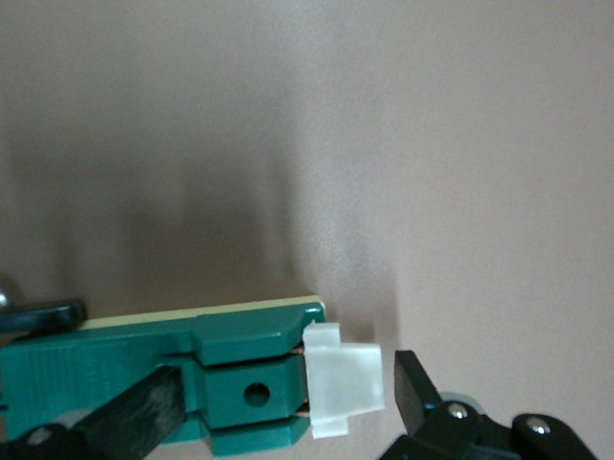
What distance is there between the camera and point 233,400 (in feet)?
0.40

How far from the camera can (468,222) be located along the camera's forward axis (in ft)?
0.60

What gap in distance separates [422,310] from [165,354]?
0.12m

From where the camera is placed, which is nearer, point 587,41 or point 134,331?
point 134,331

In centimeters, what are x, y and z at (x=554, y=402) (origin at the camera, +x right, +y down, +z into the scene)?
(12.7, 8.8, 19.0)

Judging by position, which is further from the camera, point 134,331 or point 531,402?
point 531,402

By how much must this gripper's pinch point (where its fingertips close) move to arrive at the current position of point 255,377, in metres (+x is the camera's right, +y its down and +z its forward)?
(-0.007, -0.012, -0.041)

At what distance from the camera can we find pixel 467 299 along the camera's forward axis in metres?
0.18

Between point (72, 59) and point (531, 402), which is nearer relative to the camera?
point (72, 59)

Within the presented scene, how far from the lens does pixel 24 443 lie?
99mm

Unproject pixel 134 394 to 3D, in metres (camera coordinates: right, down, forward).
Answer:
(-0.057, 0.053, 0.120)

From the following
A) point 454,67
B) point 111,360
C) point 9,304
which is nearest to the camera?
point 111,360

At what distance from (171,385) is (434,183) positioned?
143 mm

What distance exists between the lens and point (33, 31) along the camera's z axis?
0.509 ft

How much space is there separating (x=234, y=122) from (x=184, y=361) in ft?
0.34

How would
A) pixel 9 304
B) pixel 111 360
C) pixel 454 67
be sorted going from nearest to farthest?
pixel 111 360 → pixel 9 304 → pixel 454 67

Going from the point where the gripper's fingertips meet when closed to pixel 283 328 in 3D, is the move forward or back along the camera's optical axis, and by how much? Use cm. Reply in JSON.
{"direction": "back", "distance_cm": 3.5}

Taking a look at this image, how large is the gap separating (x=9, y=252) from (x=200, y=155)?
3.55 inches

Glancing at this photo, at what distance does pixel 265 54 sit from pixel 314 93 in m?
0.03

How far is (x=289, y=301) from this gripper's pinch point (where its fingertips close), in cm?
2.9

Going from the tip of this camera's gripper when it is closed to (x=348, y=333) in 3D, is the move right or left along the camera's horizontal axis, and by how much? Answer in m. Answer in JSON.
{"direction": "right", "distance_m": 0.029}

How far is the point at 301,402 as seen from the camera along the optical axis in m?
0.13

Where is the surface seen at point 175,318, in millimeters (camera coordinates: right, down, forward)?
(-55, 36, 153)

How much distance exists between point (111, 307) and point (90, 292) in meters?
0.01

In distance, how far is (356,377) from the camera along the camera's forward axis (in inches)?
4.94

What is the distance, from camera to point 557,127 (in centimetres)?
18.7

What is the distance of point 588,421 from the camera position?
0.634 feet
